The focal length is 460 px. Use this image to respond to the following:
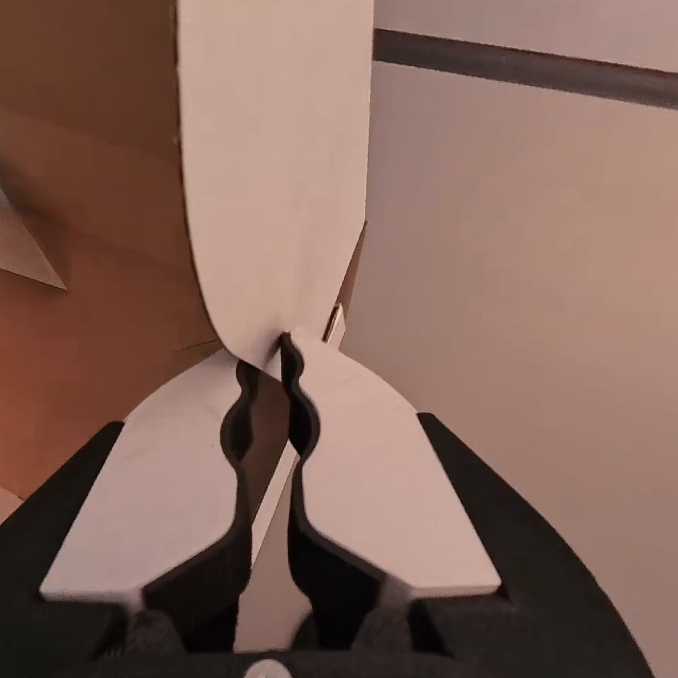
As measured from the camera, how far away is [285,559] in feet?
1.08

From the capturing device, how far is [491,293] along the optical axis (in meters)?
0.34

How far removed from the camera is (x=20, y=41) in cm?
19.3

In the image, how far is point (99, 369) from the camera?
350 mm

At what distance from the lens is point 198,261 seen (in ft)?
0.26

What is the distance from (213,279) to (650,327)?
33.5cm

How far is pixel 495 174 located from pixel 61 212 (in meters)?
0.33

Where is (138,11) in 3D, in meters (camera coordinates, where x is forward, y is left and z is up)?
(0.159, 0.071, 0.112)

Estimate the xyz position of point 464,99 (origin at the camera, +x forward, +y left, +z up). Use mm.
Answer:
(360, -84, 169)

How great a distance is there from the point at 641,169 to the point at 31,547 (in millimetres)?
400

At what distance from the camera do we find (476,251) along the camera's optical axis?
348 mm

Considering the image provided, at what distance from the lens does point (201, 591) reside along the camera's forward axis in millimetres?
65

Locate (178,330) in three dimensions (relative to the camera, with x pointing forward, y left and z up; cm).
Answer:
(35.0, 13.0, 0.5)

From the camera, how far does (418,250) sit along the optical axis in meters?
0.35

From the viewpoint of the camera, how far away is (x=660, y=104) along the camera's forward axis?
1.155 feet
